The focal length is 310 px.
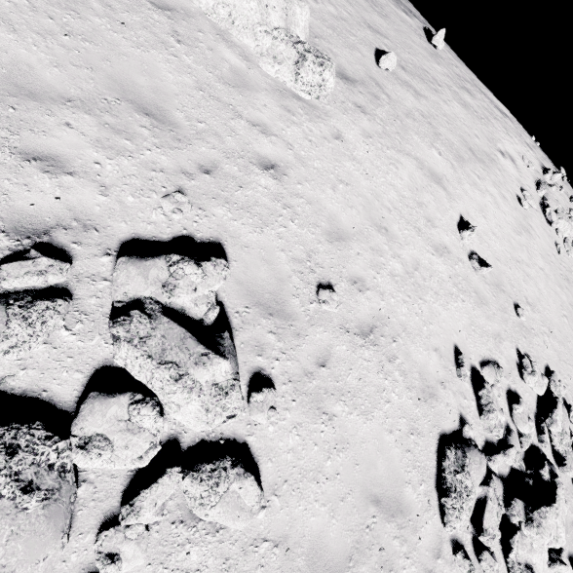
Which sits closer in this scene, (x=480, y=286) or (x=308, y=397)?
(x=308, y=397)

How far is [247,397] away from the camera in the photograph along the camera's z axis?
476cm

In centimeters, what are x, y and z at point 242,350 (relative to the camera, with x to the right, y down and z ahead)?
(-71, 103, 498)

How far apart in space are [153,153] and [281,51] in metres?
4.98

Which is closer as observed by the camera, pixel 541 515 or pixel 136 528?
pixel 136 528

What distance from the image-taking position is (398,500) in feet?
18.5

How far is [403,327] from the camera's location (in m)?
7.40

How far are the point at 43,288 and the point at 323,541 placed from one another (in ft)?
17.2

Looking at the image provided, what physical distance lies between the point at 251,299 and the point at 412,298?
15.1ft

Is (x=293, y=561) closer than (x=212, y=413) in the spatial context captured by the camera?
No

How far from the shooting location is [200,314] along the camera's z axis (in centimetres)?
454

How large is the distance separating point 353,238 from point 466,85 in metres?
14.4

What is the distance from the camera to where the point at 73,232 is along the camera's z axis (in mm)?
4246

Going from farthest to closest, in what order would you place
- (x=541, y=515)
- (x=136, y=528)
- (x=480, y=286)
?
(x=480, y=286)
(x=541, y=515)
(x=136, y=528)

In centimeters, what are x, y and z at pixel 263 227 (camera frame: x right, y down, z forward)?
(-44, -114, 605)

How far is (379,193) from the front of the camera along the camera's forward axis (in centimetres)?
865

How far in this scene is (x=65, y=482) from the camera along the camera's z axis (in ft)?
10.7

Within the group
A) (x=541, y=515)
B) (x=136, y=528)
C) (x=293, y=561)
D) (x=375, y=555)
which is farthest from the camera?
(x=541, y=515)

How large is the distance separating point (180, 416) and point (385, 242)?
6314mm

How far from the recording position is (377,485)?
18.0 feet

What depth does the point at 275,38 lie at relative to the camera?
793cm

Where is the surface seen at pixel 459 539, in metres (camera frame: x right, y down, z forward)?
(3.46, 5.06, 6.16)

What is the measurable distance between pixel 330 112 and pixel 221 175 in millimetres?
4673
